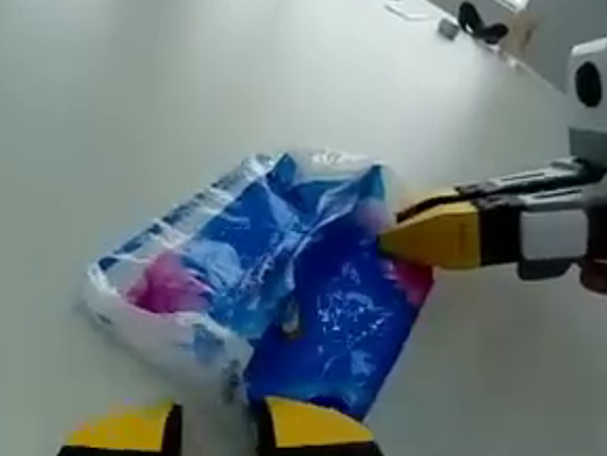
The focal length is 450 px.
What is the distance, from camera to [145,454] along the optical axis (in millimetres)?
84

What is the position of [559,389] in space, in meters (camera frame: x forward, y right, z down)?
(0.214, 0.153, 0.093)

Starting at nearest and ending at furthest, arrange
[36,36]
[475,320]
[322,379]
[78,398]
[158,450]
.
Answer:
[158,450] → [78,398] → [322,379] → [475,320] → [36,36]

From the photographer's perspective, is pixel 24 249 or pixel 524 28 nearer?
pixel 24 249

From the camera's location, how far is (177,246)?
0.161 m

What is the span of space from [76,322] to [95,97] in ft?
0.480

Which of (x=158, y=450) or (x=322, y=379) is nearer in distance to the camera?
(x=158, y=450)

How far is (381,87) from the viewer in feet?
1.386

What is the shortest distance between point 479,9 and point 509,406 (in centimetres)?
201.3

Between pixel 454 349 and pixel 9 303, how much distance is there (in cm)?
19.2

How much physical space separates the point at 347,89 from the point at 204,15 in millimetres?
157

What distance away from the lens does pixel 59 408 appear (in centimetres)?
11.0

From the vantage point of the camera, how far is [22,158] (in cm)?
16.9

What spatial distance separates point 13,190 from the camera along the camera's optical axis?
0.509 feet

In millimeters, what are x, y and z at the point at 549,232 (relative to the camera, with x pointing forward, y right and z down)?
(177, 111, 3)

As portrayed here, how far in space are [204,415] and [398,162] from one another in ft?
0.763

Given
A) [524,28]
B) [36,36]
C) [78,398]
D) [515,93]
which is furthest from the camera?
[524,28]

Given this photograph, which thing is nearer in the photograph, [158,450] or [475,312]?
[158,450]

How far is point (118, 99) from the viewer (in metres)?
0.229

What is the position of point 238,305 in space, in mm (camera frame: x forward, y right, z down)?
(137, -20, 24)

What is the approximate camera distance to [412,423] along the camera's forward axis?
0.162m

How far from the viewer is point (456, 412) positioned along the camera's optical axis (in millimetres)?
174

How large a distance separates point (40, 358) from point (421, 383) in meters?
0.148
